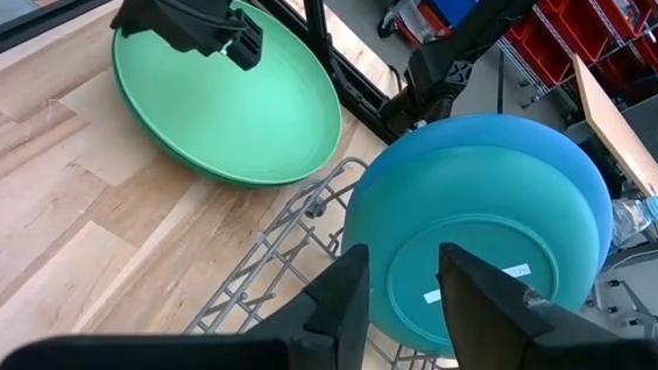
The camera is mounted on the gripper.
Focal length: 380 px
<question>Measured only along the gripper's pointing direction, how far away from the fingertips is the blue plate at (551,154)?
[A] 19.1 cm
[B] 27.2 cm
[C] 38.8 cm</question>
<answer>A</answer>
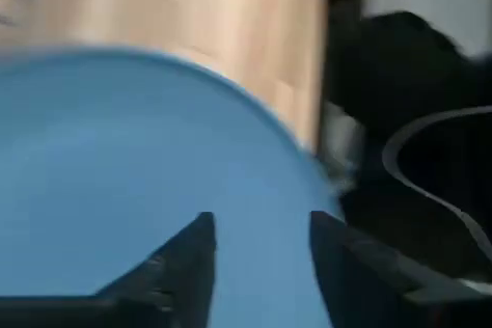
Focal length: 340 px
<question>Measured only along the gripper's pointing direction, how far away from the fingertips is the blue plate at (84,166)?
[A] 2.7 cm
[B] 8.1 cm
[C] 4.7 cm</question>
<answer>B</answer>
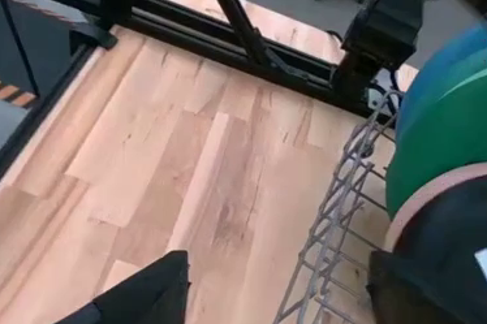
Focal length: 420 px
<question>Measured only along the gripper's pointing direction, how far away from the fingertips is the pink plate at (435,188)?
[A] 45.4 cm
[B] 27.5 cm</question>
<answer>B</answer>
